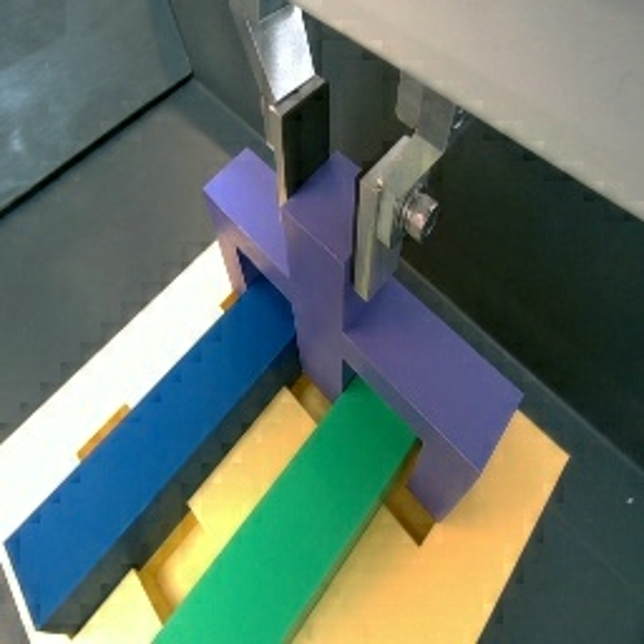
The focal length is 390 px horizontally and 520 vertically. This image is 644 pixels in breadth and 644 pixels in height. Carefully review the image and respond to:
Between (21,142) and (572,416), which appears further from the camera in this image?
(21,142)

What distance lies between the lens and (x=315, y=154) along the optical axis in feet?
0.488

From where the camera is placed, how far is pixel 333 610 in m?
0.177

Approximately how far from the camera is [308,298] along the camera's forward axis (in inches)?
6.76

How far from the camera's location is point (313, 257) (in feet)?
0.488

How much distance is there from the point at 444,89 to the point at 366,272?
0.208 feet

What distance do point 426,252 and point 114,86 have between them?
1.159 feet

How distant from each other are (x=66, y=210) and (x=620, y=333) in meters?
0.451

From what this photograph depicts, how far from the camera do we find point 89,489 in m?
0.180

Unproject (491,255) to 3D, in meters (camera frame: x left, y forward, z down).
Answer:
(-0.120, 0.264, -0.034)

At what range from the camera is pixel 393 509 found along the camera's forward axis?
204mm

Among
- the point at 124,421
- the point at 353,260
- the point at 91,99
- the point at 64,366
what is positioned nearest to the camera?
the point at 353,260

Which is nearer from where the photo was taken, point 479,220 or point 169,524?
point 169,524

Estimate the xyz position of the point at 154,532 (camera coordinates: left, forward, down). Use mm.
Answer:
(78, 191, 77)

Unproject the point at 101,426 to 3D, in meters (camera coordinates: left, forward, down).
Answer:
(0.121, 0.222, 0.045)

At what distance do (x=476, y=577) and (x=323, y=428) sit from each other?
0.087 meters

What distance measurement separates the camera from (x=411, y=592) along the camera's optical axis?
179 mm

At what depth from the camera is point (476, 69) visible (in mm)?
67

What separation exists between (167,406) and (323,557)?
0.094 m

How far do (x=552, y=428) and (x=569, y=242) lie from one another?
96mm

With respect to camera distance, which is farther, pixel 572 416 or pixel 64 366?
pixel 64 366

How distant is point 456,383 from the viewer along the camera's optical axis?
6.03 inches

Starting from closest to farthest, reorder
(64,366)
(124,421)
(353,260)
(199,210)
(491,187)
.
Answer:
(353,260) → (124,421) → (491,187) → (64,366) → (199,210)
